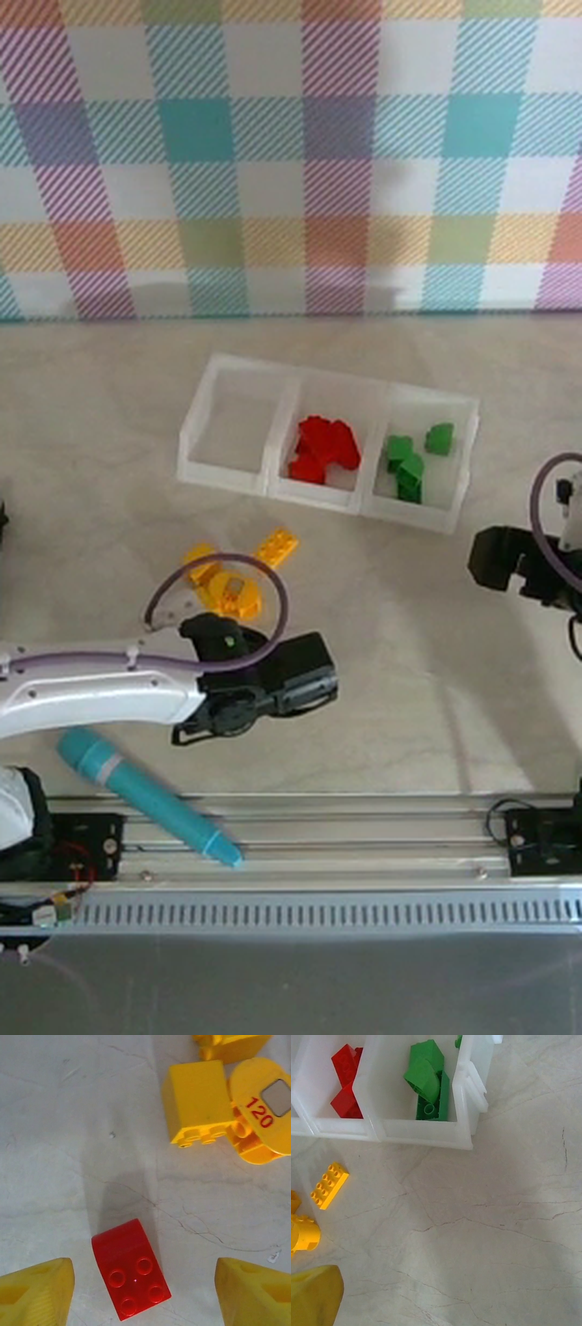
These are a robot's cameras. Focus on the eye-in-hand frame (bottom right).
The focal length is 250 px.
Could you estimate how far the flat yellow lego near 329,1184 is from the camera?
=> ~342 mm
